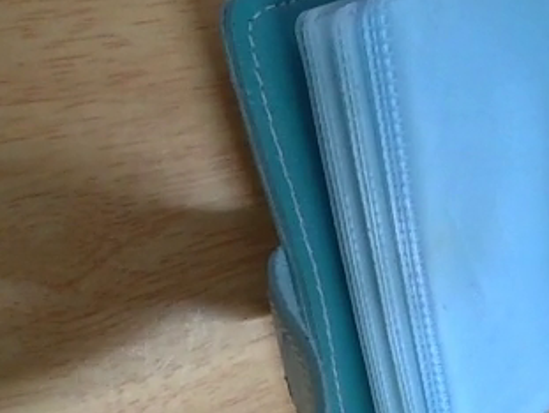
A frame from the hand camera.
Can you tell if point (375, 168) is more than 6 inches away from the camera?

no

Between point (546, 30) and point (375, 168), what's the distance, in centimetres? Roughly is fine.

4 centimetres

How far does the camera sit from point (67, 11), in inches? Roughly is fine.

4 inches

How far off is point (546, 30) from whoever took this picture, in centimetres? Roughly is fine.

12 centimetres

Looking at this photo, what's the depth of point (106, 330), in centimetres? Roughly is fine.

12 centimetres

